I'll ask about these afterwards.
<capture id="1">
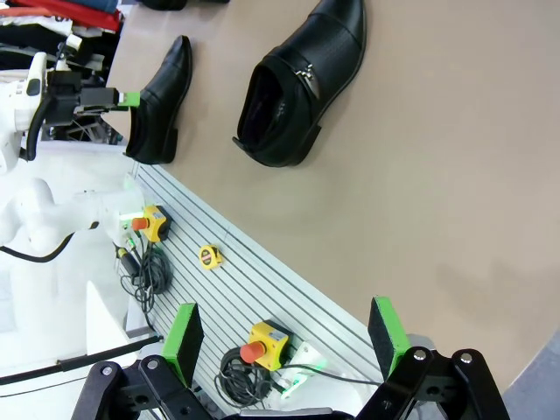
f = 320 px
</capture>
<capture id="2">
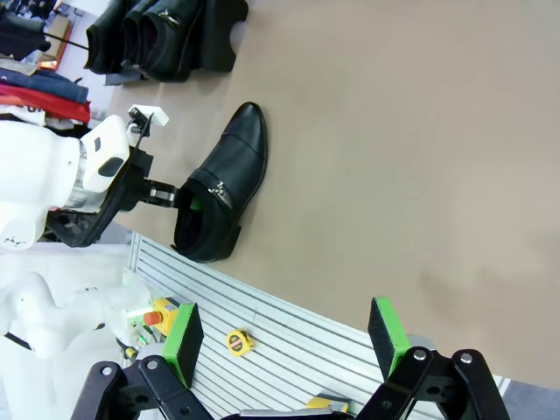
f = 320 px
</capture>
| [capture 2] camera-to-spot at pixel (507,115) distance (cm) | 31.6 |
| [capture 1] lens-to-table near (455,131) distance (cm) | 30.9 |
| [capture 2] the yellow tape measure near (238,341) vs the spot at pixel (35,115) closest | yellow tape measure near (238,341) |
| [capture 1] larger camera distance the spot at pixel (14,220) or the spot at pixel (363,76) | spot at pixel (14,220) |
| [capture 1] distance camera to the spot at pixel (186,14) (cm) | 59.0 |
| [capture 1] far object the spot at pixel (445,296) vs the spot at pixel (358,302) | spot at pixel (358,302) |
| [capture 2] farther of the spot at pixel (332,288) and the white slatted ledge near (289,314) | white slatted ledge near (289,314) |
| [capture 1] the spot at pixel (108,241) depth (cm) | 206.9 |
